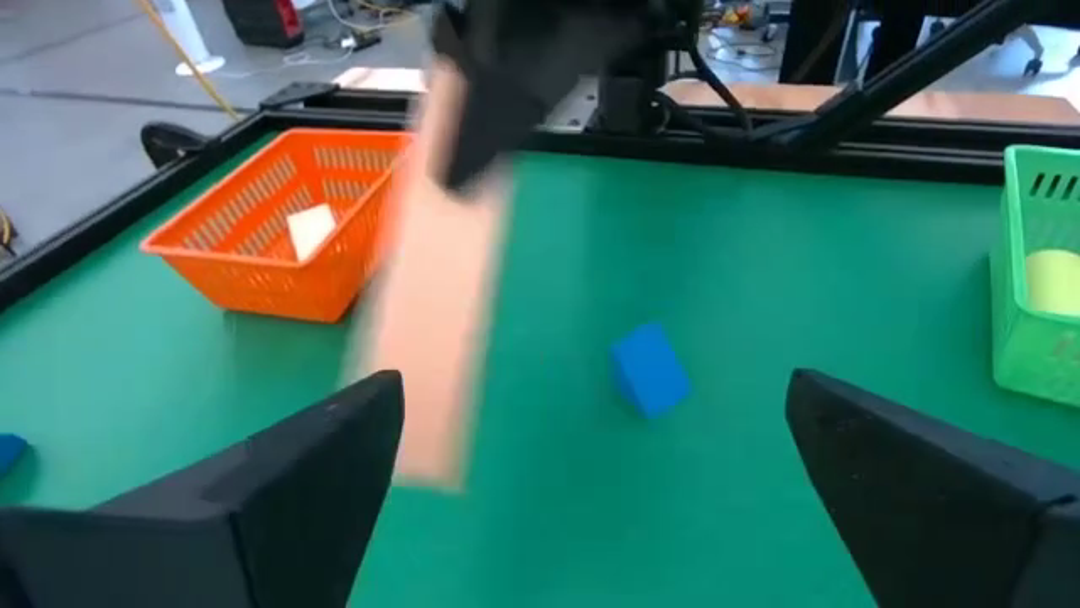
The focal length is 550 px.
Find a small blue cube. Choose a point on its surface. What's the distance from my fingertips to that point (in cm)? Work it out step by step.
Where the fingertips would meet: pixel (595, 403), depth ≈ 11.0 cm
Small blue cube: pixel (650, 370), depth ≈ 26.2 cm
Ahead = object depth - fingertip depth = 26.2 - 11.0 = 15.2 cm
Right of the fingertips ≈ 4.1 cm
Down from the fingertips ≈ 1.1 cm
Straight-line distance = √(ahead² + right² + down²) = √(15.2² + 4.1² + 1.1²) = 15.8 cm
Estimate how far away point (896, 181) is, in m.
0.393
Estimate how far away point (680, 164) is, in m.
0.433
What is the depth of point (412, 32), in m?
3.492
